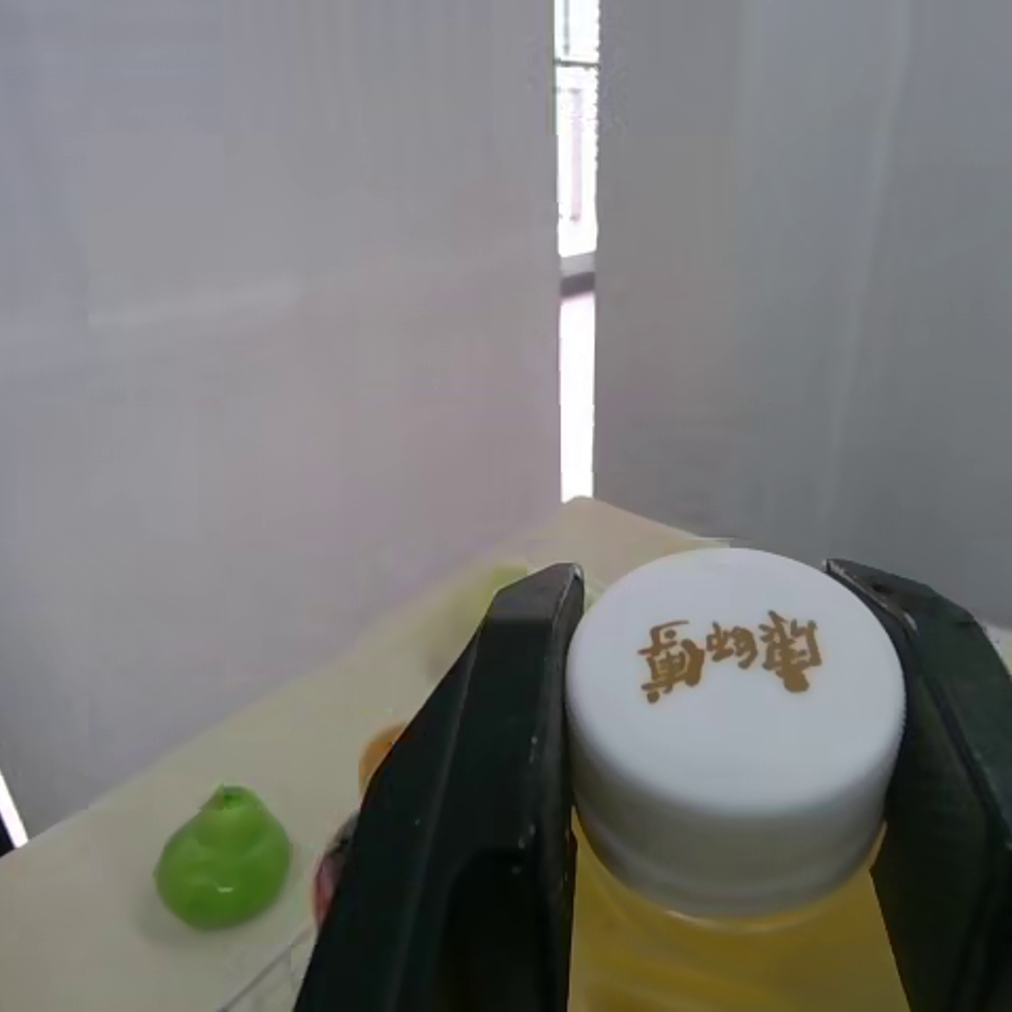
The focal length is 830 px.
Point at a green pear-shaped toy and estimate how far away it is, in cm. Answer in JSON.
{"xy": [222, 865], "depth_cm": 47.1}
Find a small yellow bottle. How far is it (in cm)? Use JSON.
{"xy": [738, 686], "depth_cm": 7.3}
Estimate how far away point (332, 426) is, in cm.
81.0
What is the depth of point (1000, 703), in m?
0.068
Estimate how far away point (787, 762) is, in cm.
6.8
